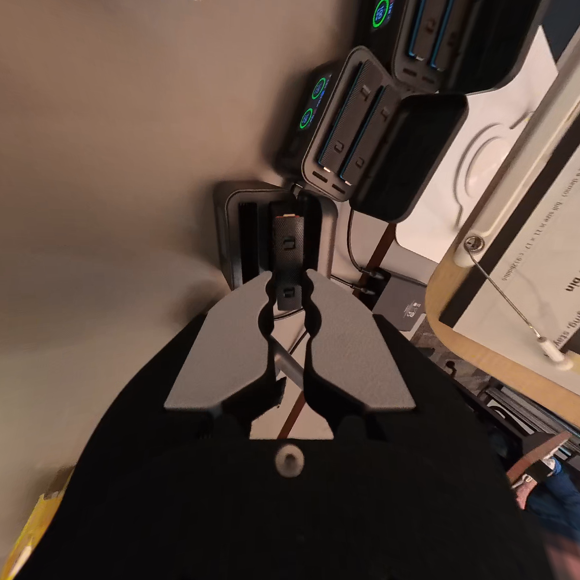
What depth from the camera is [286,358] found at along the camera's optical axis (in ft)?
0.555

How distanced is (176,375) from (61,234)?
0.153m

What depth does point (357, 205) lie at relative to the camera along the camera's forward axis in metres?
0.177

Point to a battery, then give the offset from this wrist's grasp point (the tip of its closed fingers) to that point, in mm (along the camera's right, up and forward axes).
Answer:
[287, 251], offset (-1, 11, -18)

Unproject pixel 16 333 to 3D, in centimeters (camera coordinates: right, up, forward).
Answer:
(-19.0, -3.1, 16.9)

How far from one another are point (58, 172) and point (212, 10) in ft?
0.419

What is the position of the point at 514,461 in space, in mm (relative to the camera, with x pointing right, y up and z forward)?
(1039, -793, 1124)

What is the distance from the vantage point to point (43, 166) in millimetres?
138

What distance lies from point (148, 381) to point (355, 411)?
0.058 meters

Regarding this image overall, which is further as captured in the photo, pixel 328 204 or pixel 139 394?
pixel 328 204

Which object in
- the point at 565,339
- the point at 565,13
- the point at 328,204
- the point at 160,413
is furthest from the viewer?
the point at 565,13

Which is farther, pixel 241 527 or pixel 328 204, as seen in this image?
pixel 328 204

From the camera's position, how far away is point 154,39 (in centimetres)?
13.4

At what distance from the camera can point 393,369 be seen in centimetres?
7.3

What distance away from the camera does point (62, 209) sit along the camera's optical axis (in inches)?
5.90

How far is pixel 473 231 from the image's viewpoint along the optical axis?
16.2cm

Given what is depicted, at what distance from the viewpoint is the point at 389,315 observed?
0.303m

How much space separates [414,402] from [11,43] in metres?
0.226
